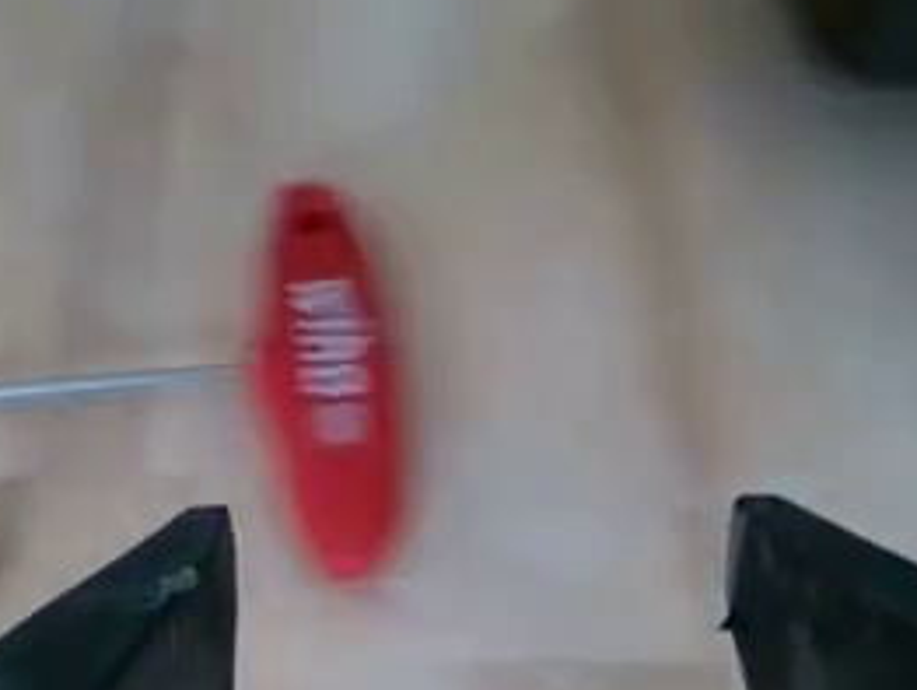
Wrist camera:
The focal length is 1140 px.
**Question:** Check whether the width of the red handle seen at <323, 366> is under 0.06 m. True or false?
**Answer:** true

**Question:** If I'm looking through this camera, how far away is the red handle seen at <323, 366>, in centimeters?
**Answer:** 19.4 cm

